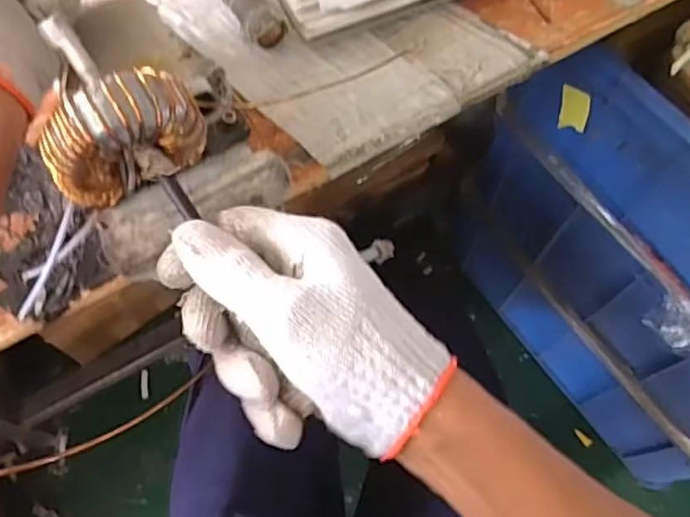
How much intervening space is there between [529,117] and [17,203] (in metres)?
0.591

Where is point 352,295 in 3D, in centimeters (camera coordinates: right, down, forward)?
(0.3, 1.6, 28.4)

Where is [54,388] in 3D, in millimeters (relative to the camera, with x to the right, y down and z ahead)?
(-482, 215, 1037)

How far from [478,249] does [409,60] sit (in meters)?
0.678

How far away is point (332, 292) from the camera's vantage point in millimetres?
282

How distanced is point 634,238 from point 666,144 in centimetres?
13.7

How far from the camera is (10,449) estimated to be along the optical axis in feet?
3.732

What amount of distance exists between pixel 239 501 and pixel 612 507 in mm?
286

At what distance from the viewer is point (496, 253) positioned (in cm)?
112.3

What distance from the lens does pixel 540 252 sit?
98.6 cm

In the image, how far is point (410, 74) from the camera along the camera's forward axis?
0.523 metres

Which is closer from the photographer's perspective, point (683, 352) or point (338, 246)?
point (338, 246)

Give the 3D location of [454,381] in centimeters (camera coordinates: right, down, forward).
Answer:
(4.8, 5.5, 28.6)

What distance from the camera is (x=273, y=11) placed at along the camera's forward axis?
1.682ft

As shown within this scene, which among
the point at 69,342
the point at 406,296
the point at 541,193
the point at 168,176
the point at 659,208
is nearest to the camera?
the point at 168,176

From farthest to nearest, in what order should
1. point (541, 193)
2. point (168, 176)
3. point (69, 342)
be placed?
point (69, 342)
point (541, 193)
point (168, 176)

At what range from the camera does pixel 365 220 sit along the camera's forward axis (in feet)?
3.671

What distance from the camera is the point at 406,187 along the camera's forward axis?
1.122 m

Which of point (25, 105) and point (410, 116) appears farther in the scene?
point (410, 116)

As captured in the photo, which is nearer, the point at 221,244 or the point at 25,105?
the point at 221,244

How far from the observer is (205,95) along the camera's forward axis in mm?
364

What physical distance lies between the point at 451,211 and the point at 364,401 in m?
0.976

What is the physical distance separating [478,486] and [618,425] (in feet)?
3.032
